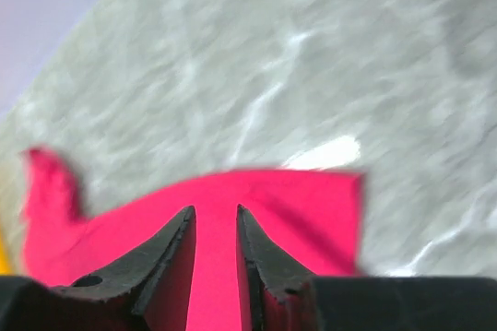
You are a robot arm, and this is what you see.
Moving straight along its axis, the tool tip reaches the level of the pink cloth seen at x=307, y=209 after 9.4 centimetres.
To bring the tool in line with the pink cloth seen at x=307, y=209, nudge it right.
